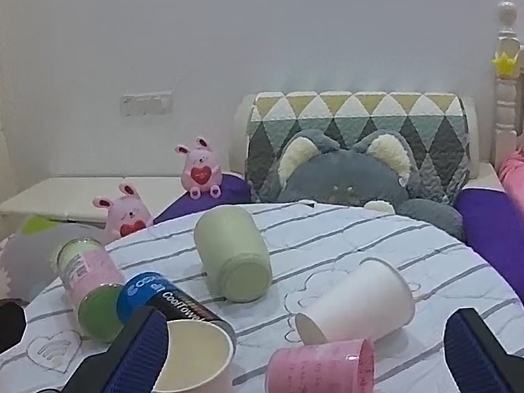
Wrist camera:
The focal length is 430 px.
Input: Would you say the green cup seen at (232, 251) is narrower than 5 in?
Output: yes
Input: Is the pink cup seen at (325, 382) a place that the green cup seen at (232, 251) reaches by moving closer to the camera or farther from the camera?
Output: closer
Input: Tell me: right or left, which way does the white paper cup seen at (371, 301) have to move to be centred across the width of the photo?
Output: left
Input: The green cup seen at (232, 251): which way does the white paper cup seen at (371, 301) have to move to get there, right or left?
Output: left
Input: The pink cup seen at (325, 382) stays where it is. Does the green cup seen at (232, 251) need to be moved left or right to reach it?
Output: right
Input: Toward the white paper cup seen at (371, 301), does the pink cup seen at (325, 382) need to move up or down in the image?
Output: up
